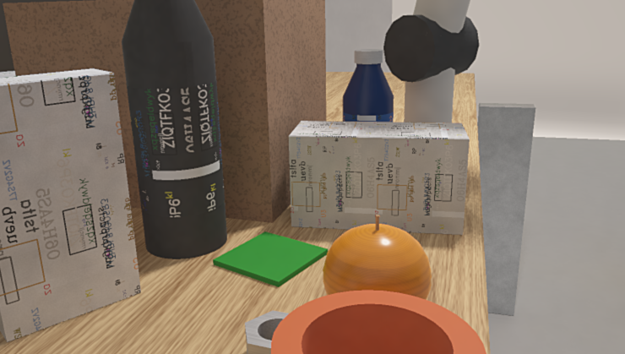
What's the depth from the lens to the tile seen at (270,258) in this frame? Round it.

The camera is 47 cm from the tile seen at (270,258).

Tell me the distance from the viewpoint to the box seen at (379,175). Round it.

Around 52 cm.

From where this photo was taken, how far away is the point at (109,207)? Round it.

Around 39 cm.

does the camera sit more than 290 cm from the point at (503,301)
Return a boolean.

false

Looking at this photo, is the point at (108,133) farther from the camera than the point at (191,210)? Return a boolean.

false

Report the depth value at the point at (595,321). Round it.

The depth is 207 cm.

